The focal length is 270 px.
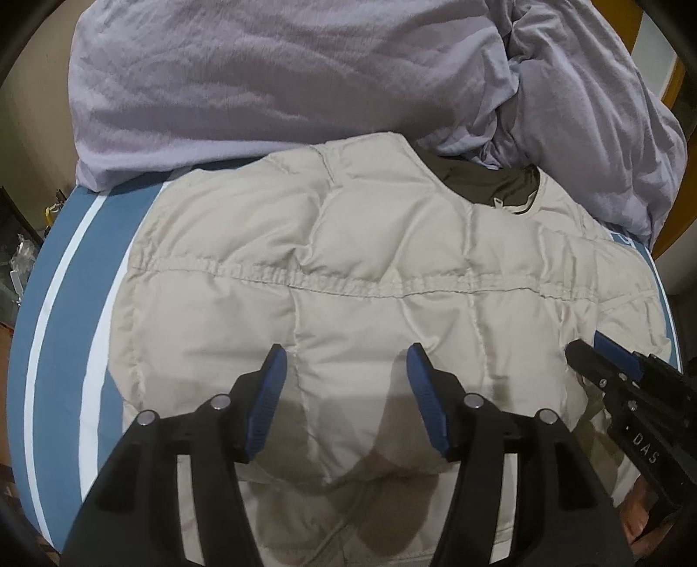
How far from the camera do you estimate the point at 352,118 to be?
23.4 cm

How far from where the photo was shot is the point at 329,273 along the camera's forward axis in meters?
0.144

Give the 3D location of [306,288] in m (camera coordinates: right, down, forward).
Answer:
(-0.022, 0.001, 0.142)

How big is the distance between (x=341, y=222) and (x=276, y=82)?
0.547 feet

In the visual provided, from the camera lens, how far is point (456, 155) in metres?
0.291

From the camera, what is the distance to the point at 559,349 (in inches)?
4.71

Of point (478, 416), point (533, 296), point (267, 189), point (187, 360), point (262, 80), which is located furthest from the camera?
point (262, 80)

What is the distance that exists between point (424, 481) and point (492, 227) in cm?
14.9

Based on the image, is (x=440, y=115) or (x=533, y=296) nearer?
(x=533, y=296)

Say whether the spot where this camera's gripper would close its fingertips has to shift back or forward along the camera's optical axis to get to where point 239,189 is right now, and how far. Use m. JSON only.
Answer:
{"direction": "forward", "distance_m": 0.024}

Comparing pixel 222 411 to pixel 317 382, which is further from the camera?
pixel 317 382

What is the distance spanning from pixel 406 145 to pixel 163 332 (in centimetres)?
26.2

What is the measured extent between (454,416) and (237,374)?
9.6cm

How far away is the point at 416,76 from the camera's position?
20.0 cm

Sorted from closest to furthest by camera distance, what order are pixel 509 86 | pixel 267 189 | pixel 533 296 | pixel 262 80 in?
pixel 533 296, pixel 267 189, pixel 262 80, pixel 509 86

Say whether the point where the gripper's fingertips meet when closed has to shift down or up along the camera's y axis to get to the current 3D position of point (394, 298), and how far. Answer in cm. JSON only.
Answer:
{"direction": "up", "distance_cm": 2.8}

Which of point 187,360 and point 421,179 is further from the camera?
point 421,179

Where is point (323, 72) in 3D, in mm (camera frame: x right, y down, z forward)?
(-21, -193, 186)

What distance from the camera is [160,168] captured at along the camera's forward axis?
8.88 inches

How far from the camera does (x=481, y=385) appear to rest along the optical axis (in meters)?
0.115

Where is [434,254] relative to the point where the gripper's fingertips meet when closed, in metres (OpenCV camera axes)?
(0.049, -0.052, 0.015)

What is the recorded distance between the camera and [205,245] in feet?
0.439

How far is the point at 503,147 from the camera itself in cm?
28.3

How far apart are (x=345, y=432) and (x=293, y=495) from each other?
0.042 m

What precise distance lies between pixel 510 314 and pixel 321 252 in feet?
0.365

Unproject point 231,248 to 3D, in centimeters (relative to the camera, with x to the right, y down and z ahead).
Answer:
(-6.4, -2.0, 13.7)

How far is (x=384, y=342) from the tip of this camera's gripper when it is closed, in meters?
0.020
